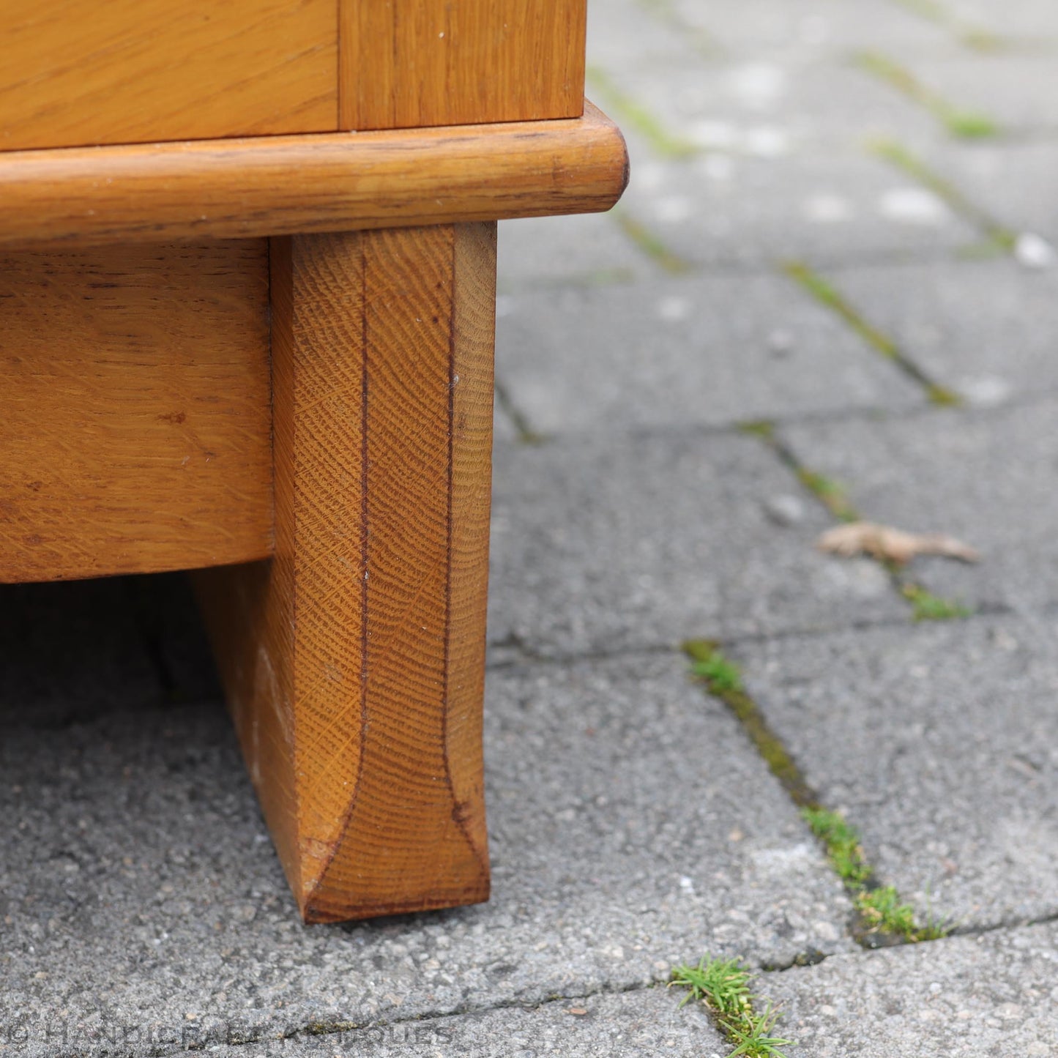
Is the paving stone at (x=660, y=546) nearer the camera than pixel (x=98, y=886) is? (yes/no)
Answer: No.
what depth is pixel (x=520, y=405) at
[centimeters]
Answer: About 85.5 centimeters.
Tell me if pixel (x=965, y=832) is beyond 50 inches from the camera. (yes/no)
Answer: No.
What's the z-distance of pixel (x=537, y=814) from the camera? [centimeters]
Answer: About 63.7 centimeters.
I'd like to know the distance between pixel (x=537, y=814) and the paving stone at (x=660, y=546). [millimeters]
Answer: About 154 millimeters.
